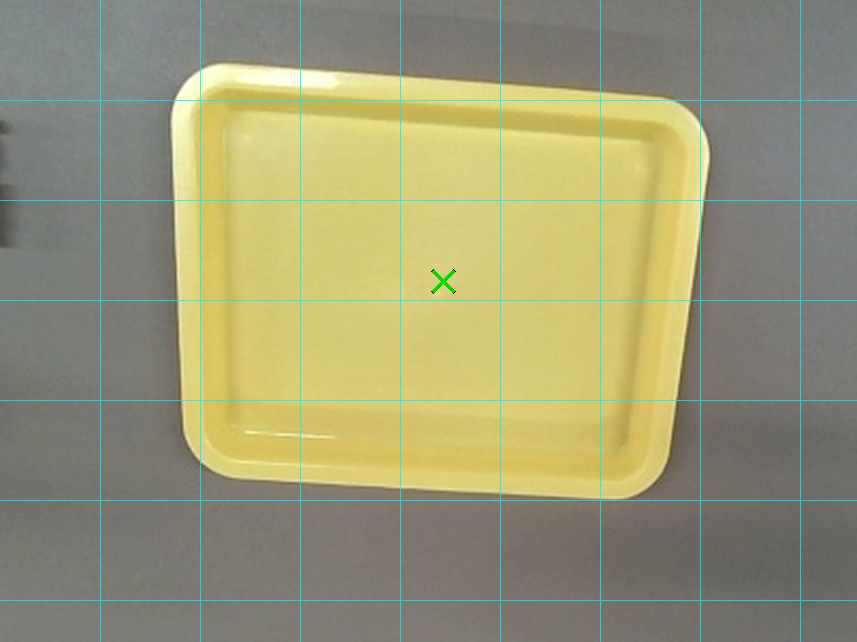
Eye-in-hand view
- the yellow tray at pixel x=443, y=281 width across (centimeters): 33.3
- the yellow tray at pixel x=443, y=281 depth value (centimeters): 55.4
